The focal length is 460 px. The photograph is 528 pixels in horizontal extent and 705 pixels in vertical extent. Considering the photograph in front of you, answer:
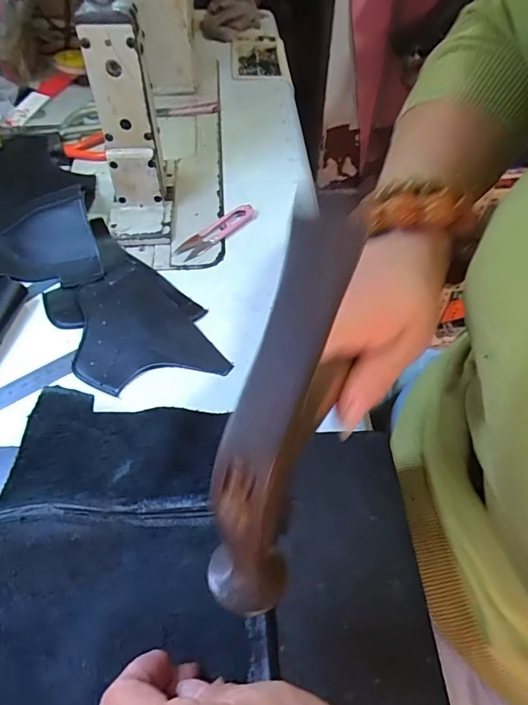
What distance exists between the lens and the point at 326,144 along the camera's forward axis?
152.8 cm

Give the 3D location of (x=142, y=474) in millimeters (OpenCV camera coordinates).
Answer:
(-74, 74, 279)

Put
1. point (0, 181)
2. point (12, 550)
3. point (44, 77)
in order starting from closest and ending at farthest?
point (12, 550) → point (0, 181) → point (44, 77)

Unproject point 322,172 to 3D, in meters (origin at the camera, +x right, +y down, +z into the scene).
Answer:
(0.211, -0.641, 1.646)

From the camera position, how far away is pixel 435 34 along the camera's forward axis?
1.217 meters

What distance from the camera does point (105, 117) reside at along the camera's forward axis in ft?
1.372

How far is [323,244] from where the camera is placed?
13.1cm

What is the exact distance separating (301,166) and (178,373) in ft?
1.103

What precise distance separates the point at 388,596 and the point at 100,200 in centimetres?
47.0

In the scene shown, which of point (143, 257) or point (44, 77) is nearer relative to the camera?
point (143, 257)

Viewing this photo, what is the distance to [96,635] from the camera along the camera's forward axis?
23.2cm

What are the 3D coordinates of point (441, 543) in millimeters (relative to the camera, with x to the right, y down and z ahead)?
(123, 132, 319)

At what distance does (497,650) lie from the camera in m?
0.278

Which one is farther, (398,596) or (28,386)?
(28,386)

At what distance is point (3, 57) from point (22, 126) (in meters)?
0.095

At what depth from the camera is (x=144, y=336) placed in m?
0.385

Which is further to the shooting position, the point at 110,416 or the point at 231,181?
the point at 231,181

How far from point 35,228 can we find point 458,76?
0.388 m

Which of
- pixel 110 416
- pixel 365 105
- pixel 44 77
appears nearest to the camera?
pixel 110 416

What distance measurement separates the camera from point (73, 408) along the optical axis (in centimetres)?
31.7

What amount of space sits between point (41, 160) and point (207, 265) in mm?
273

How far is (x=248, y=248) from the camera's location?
47.1cm

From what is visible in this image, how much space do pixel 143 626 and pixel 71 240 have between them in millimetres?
348
